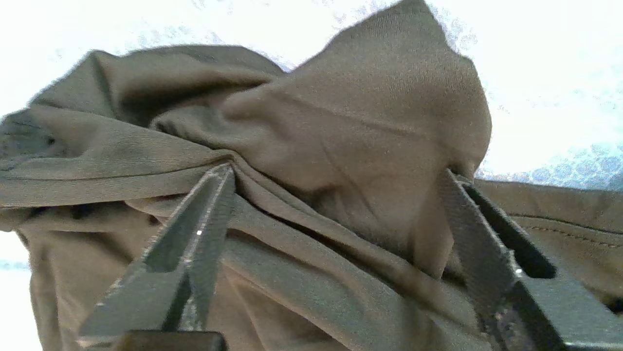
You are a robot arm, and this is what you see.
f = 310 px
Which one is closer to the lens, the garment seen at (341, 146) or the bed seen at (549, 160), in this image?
the garment
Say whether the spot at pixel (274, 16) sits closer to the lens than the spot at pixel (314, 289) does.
nope
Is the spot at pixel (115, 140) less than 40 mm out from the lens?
nope
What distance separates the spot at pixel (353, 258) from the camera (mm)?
109 mm
